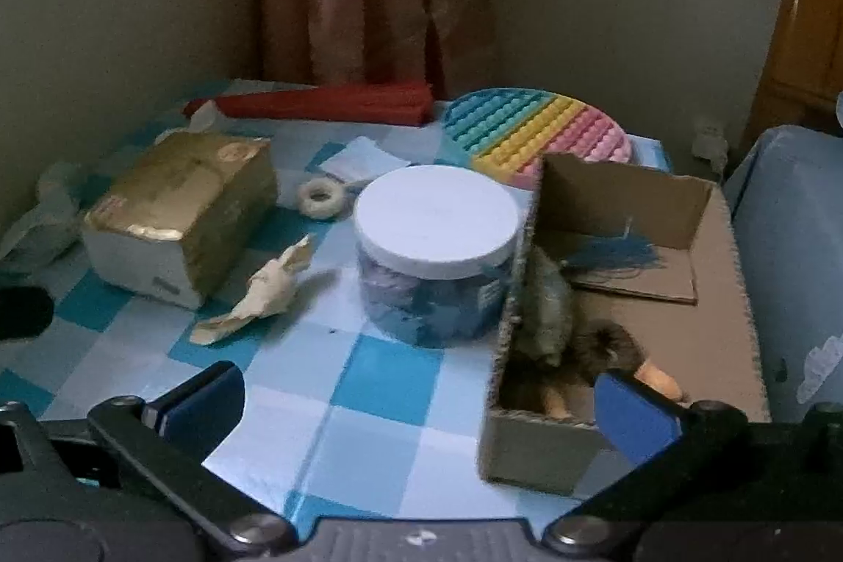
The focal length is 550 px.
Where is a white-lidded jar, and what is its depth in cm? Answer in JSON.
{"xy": [433, 228], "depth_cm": 30.4}
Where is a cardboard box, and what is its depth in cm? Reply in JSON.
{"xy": [687, 311], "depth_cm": 34.5}
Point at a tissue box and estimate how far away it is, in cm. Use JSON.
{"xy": [173, 225], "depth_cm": 31.0}
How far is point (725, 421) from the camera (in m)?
0.089
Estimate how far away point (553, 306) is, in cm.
30.5
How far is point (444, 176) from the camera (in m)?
0.344
